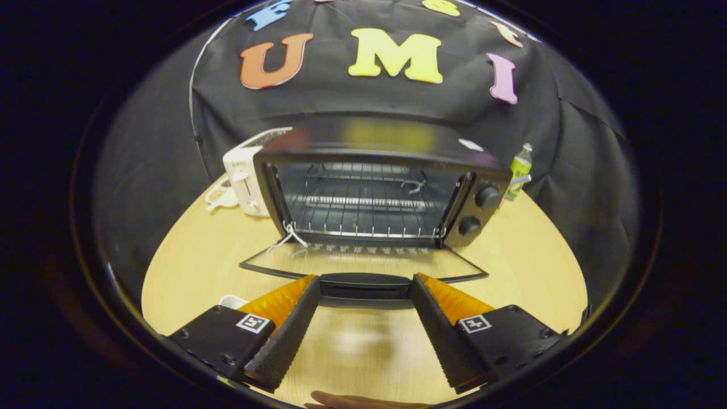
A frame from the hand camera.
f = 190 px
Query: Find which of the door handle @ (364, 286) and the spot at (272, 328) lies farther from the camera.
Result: the door handle @ (364, 286)
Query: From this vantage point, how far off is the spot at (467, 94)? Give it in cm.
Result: 51.2 cm
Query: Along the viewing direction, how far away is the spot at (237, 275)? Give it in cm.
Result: 24.5 cm
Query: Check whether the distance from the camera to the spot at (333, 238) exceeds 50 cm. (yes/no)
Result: no
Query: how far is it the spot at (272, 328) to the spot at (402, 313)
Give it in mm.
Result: 206 mm
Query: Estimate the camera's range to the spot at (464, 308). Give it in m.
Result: 0.086 m
